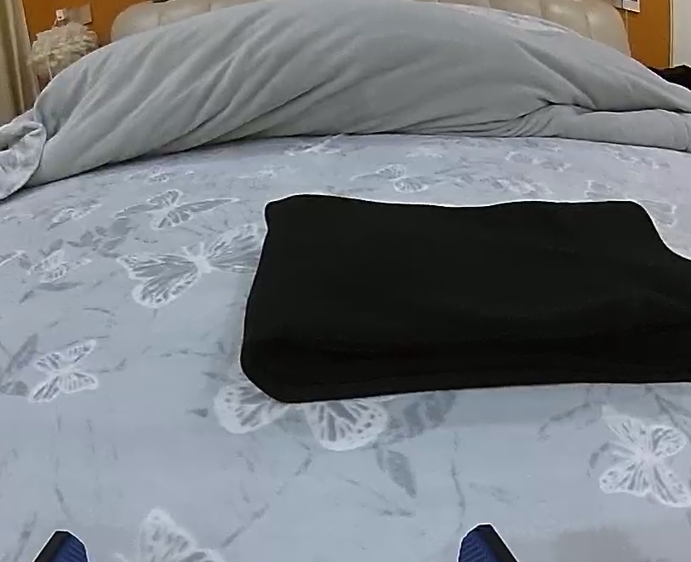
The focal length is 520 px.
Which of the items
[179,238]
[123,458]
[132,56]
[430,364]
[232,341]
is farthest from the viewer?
[132,56]

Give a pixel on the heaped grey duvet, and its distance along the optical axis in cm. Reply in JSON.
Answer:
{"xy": [341, 71], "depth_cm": 84.4}

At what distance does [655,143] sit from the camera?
0.98 metres

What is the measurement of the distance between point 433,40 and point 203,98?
401 mm

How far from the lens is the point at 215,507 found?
218mm

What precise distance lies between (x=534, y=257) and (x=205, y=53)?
0.71 metres

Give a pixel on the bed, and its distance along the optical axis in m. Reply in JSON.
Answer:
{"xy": [15, 352], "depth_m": 0.342}

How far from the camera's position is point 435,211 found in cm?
41.8

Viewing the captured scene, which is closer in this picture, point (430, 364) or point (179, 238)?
point (430, 364)

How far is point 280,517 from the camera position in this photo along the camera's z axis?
213 mm

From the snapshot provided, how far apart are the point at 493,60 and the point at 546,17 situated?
37.66 inches

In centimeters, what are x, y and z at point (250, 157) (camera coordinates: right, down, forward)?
(-14.4, -19.9, 81.7)

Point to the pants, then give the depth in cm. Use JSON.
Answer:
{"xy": [476, 298], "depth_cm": 29.4}

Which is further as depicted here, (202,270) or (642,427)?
(202,270)

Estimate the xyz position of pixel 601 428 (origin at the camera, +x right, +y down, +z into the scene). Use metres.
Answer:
(0.142, 0.072, 0.256)

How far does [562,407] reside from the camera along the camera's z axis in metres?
0.27

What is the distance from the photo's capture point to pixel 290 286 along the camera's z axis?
1.033 ft

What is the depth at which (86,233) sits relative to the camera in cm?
56.0

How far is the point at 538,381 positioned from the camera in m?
0.29

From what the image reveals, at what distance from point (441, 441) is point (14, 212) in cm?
74.7
